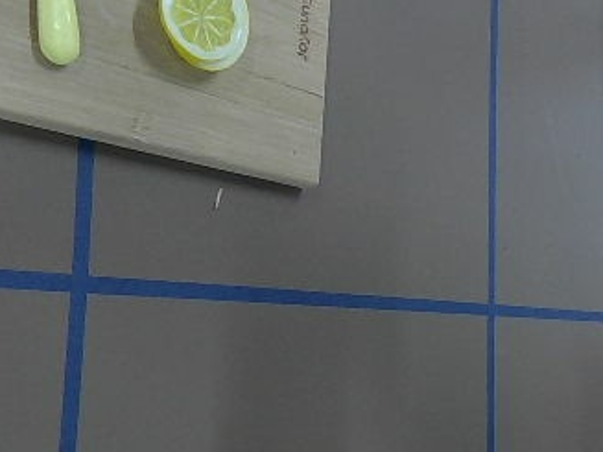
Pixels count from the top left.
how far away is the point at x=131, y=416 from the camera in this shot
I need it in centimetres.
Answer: 49.9 centimetres.
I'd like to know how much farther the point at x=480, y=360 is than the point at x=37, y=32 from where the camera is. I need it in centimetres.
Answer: 26.4 centimetres.
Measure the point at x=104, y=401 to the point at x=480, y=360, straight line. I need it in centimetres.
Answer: 35.3 centimetres.
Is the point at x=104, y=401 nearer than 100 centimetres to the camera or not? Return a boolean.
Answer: True
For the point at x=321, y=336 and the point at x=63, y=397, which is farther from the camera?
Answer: The point at x=321, y=336.
